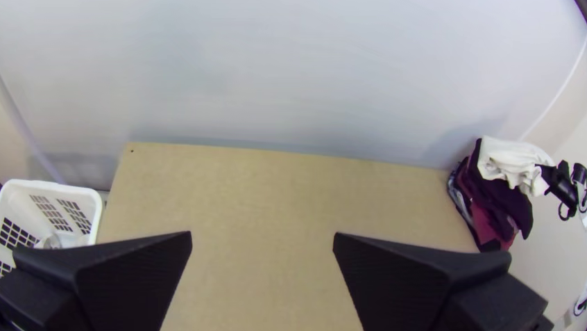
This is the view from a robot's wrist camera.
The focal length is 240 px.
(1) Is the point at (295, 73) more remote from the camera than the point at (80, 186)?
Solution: No.
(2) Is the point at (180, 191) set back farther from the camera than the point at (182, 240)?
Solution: Yes.
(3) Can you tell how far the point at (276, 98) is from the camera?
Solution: 0.499 meters.
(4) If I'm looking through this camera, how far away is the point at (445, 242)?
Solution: 0.537 meters.
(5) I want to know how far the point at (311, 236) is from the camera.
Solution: 0.455 meters.
